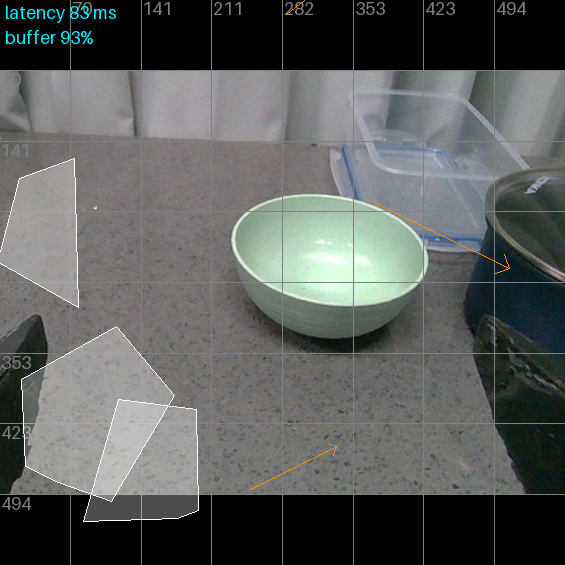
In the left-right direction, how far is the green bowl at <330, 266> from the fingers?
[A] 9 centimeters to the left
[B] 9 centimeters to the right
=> B
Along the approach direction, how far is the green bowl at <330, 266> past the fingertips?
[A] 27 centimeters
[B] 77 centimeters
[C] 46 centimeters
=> A
